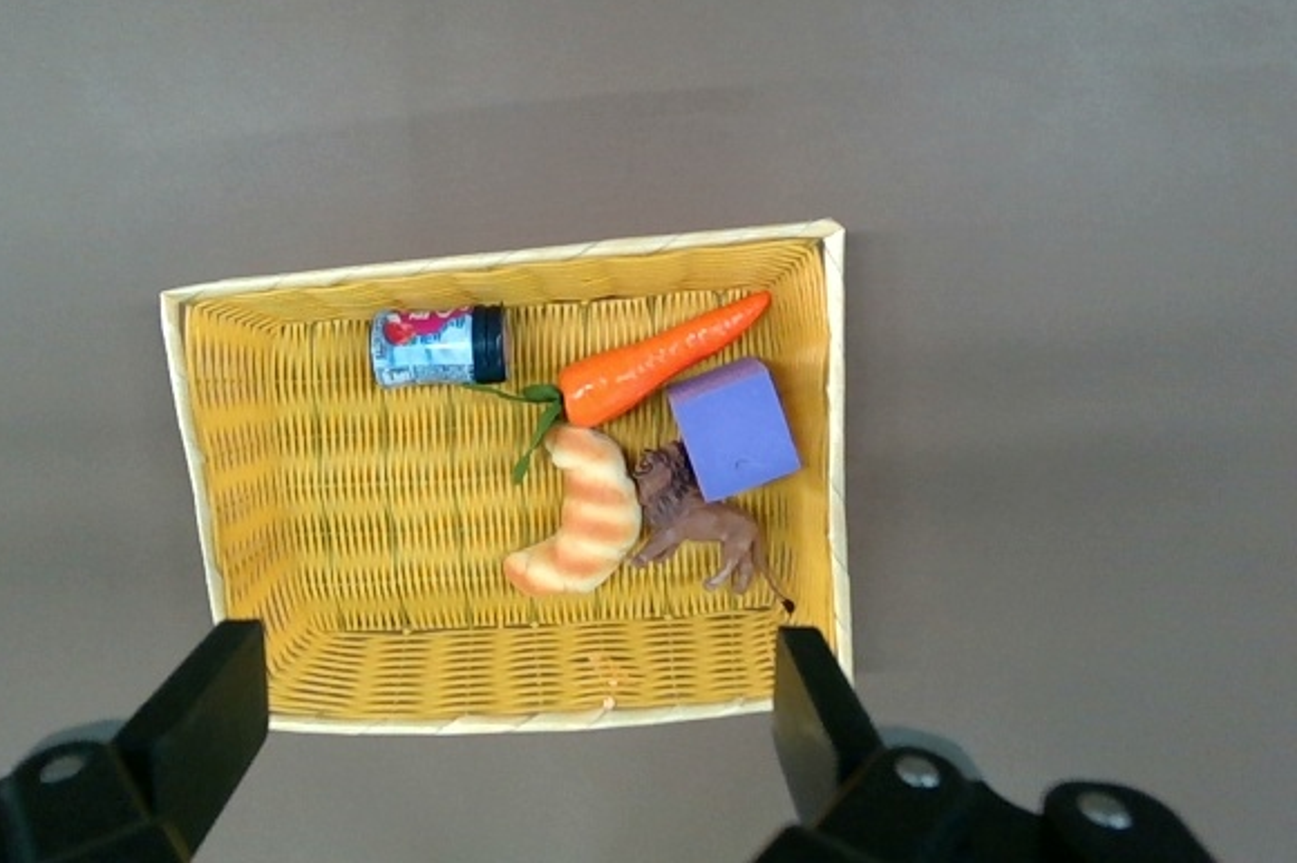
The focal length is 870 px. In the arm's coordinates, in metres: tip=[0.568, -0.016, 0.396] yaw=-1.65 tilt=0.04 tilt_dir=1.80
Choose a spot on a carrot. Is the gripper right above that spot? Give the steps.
Carrot: pixel (598, 387)
Going straight down, the gripper lands at: (589, 344)
Error right in the picture ≈ 0.006 m
Error up in the picture ≈ -0.022 m
Picture right, in the arm's axes = (cos(yaw), sin(yaw)) = (cos(-1.65), sin(-1.65)) = (-0.079, -0.997)
Picture up, in the arm's axes = (-sin(yaw), cos(yaw)) = (0.997, -0.079)
Move = error right · picture right + error up · picture up = 0.006 · (-0.079, -0.997) + (-0.022) · (0.997, -0.079) = (-0.022, -0.004) m
Target = tip + move = (0.568, -0.016) + (-0.022, -0.004) = (0.546, -0.020) m
Length of the move = √((-0.022)² + (-0.004)²) = 0.022 m
Lined up (within 0.02 m)? 0.022 ≥ 0.02, so no
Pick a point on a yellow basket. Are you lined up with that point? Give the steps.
Yellow basket: pixel (361, 506)
Going straight down, the gripper lands at: (589, 344)
Error right in the picture ≈ -0.153 m
Error up in the picture ≈ -0.106 m
Picture right, in the arm's axes = (cos(yaw), sin(yaw)) = (cos(-1.65), sin(-1.65)) = (-0.079, -0.997)
Picture up, in the arm's axes = (-sin(yaw), cos(yaw)) = (0.997, -0.079)
Move = error right · picture right + error up · picture up = -0.153 · (-0.079, -0.997) + (-0.106) · (0.997, -0.079) = (-0.094, 0.161) m
Target = tip + move = (0.568, -0.016) + (-0.094, 0.161) = (0.474, 0.145) m
Length of the move = √((-0.094)² + 0.161²) = 0.186 m
Lined up (within 0.02 m)? 0.186 ≥ 0.02, so no
